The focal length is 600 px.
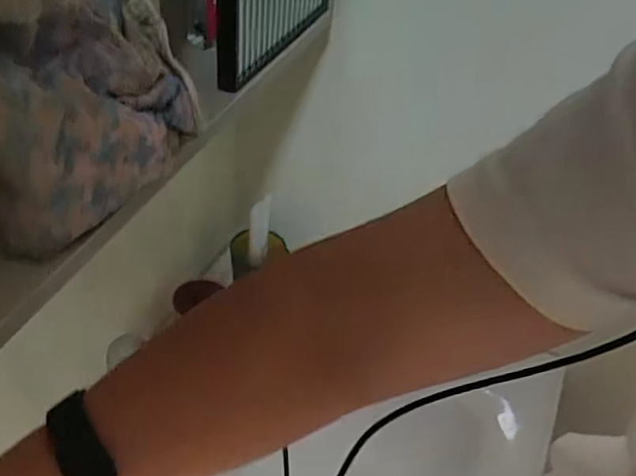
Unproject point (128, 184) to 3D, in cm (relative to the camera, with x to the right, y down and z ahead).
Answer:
(-12.1, -3.4, 37.8)

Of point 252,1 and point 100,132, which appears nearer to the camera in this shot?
point 100,132

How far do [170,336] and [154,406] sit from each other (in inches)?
1.46

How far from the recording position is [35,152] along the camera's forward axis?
0.33 m

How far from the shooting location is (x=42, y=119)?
0.33 metres

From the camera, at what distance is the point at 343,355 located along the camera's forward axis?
30.2 centimetres

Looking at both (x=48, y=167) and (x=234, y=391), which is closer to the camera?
(x=234, y=391)

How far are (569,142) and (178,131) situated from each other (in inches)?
9.82

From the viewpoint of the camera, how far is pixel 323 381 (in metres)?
0.30

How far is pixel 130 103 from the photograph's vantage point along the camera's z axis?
1.270 ft

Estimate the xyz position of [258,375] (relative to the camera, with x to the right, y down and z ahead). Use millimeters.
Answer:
(-31, 70, 300)

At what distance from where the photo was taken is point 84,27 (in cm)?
37.0

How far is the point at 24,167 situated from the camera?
0.33m

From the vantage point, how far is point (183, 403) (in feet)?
0.96

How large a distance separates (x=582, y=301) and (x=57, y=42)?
0.32 m

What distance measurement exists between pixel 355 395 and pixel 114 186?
0.20 m

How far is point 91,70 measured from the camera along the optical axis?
37.0 cm

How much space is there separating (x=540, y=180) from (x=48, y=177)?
25.3cm

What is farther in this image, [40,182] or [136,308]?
[136,308]

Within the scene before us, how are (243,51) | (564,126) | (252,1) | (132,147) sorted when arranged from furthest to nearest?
(243,51)
(252,1)
(132,147)
(564,126)

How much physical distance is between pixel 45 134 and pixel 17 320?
0.345ft

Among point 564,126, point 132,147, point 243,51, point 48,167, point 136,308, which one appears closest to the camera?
point 564,126

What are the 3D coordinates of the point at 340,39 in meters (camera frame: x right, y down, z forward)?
(0.018, -0.226, 0.772)
